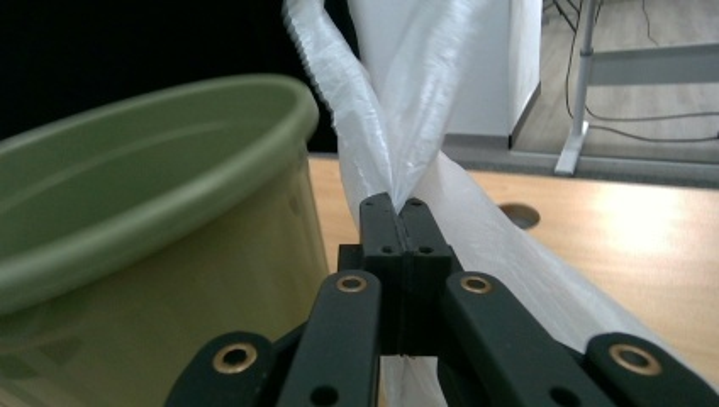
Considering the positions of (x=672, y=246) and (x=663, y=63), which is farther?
(x=663, y=63)

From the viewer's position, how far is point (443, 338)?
0.077 metres

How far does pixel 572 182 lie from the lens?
1.350ft

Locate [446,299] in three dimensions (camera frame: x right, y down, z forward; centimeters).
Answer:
(1.7, 1.8, 7.1)

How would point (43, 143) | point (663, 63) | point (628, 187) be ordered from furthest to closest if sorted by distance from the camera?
point (663, 63)
point (628, 187)
point (43, 143)

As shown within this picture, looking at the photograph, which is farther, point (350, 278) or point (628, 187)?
point (628, 187)

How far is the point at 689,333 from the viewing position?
0.243 meters

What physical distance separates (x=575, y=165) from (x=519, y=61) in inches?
22.07

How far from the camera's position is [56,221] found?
0.797 feet

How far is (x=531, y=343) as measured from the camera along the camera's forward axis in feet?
0.181

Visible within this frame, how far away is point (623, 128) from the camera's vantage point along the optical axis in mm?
1688

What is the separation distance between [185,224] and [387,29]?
5.990 ft

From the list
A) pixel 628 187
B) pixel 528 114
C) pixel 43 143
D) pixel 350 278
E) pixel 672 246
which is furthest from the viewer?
pixel 528 114

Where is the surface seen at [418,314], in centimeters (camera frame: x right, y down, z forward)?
(1.3, 2.4, 8.1)

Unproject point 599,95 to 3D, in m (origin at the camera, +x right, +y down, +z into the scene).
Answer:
(1.336, -0.600, 2.019)

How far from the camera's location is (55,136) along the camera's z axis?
0.786ft

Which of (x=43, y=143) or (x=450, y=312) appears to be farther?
(x=43, y=143)

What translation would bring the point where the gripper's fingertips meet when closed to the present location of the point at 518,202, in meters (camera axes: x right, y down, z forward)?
(0.165, -0.010, 0.288)

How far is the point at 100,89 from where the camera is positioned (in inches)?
40.70

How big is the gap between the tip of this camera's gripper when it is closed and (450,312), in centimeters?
4.6

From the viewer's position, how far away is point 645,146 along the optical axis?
1524mm

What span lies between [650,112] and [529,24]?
71.9 cm

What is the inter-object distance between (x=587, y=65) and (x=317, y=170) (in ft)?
4.782

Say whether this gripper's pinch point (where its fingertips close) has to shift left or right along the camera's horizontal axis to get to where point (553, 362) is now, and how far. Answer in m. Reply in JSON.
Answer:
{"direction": "right", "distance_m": 0.019}

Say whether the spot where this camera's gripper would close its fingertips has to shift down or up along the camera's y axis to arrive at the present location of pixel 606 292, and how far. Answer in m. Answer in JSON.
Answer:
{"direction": "down", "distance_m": 0.060}

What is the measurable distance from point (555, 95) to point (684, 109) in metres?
0.603

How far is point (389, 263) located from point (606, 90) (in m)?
2.506
